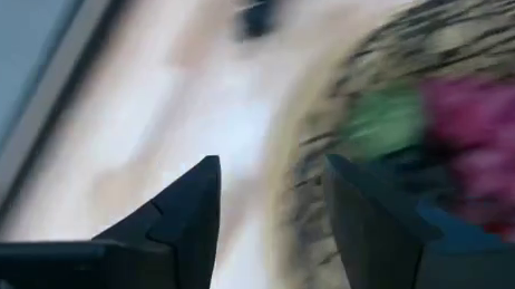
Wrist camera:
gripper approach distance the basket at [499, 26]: 6.7 in
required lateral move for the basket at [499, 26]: right
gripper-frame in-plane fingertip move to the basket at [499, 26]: right by 7.1 in, up by 0.9 in
